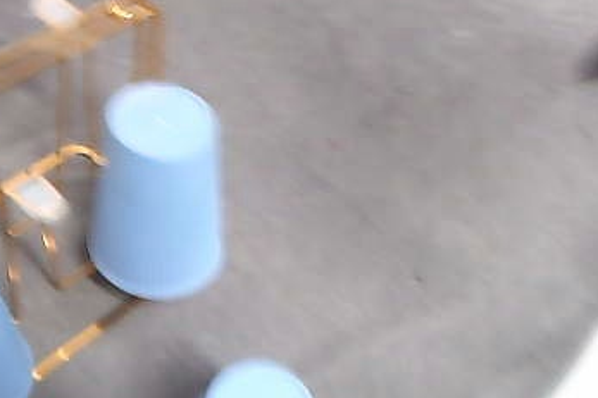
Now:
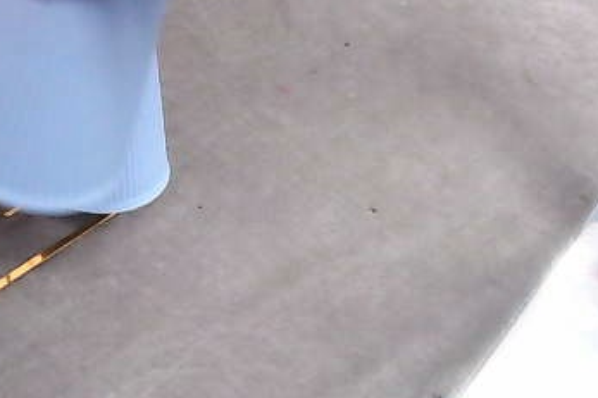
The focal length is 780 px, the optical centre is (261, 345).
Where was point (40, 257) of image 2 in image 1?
[94, 328]
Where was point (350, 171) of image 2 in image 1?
[397, 235]
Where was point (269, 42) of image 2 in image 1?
[323, 90]
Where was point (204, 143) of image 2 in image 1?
[254, 205]
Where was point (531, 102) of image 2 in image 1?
[584, 157]
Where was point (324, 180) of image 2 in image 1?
[371, 244]
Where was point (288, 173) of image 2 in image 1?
[335, 237]
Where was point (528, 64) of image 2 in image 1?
[583, 113]
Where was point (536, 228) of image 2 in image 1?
[579, 297]
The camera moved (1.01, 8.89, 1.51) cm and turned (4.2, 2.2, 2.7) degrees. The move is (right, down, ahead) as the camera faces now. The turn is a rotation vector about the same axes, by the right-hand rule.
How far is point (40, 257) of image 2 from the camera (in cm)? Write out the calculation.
In image 1: (94, 328)
Lens distortion: small
With the camera's turn undone = (94, 328) rotated by (-4.2, -2.2, -2.7) degrees = (63, 394)
Parallax in y = 394 - 257 = 137 px
Pixels from centre = 394 - 345 = 49 px
Depth = (focal length · move down - pixels from centre · move ahead) / parallax = (780 · 8.89 - 49 · 1.51) / 137 = (6934.2 - 73.99) / 137 = 6860.21 / 137 = 50.1 cm
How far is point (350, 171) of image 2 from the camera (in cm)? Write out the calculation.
In image 1: (397, 235)
Lens distortion: small
With the camera's turn undone = (397, 235) rotated by (-4.2, -2.2, -2.7) degrees = (361, 288)
Parallax in y = 288 - 171 = 117 px
Pixels from centre = 288 - 345 = -57 px
Depth = (focal length · move down - pixels from centre · move ahead) / parallax = (780 · 8.89 - (-57) · 1.51) / 117 = (6934.2 - (-86.07)) / 117 = 7020.27 / 117 = 60.0 cm
